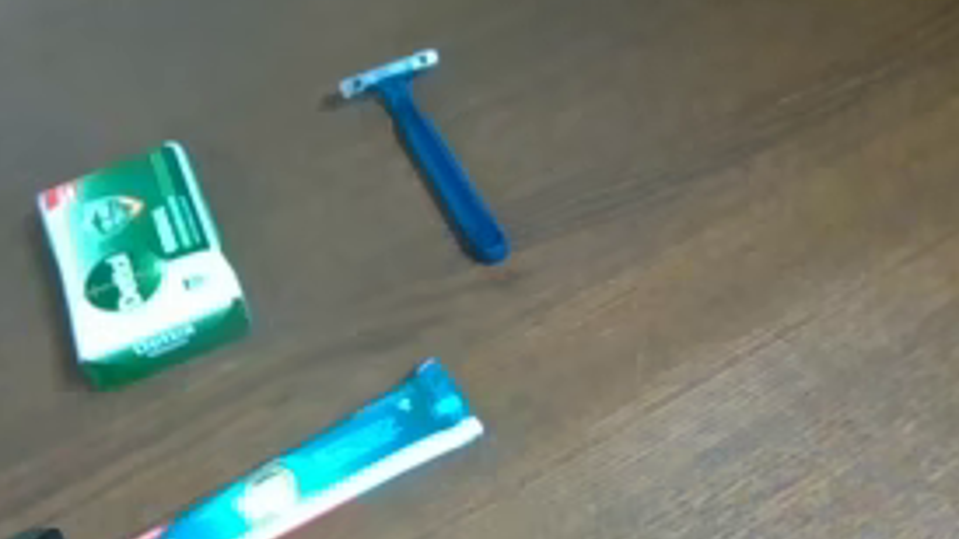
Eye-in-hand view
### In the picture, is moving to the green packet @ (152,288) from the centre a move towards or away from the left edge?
Towards

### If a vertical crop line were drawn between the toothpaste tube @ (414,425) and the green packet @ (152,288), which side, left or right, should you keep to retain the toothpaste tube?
Right

